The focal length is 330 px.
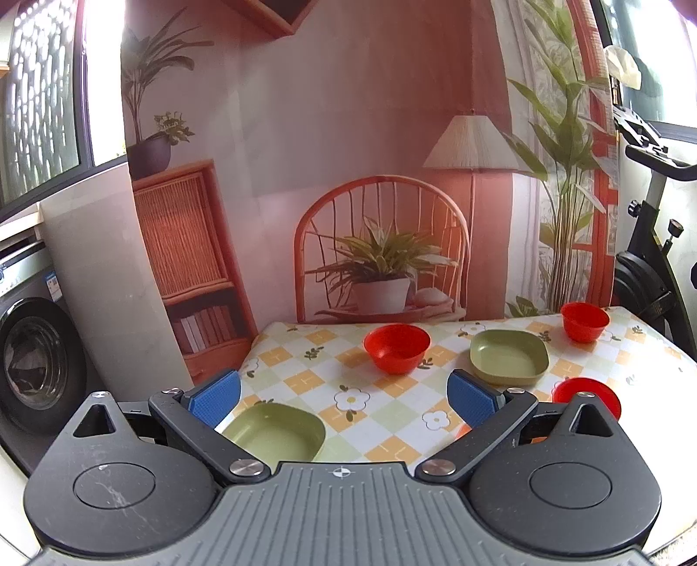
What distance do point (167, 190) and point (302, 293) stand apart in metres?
0.40

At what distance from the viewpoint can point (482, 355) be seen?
1.833ft

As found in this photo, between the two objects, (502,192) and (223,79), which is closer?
(223,79)

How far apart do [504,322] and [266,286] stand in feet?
1.84

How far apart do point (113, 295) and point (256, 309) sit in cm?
68.6

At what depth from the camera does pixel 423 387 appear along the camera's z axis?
52.1 centimetres

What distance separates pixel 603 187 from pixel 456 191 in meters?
0.48

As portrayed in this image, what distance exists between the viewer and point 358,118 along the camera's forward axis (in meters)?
0.59

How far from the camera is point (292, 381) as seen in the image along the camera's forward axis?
0.57m

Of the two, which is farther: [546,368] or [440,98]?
[440,98]

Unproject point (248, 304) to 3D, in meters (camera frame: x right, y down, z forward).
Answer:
(-0.230, 0.025, 0.782)

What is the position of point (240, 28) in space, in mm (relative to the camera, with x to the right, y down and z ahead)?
(-209, -551, 482)

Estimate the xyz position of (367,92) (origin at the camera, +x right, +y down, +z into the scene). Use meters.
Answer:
(0.052, -0.407, 0.568)

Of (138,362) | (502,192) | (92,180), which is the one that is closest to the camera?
(502,192)

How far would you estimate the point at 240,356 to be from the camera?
83.9 centimetres

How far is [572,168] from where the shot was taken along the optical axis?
638mm

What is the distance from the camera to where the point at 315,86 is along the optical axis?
0.56 m

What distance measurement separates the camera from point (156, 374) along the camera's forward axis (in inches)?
45.88

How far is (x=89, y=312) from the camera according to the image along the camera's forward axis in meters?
1.03

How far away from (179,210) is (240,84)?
30.2 centimetres

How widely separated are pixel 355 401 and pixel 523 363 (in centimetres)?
31.5

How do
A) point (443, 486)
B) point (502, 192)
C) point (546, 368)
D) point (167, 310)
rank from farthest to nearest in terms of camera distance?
point (167, 310) > point (502, 192) > point (546, 368) > point (443, 486)
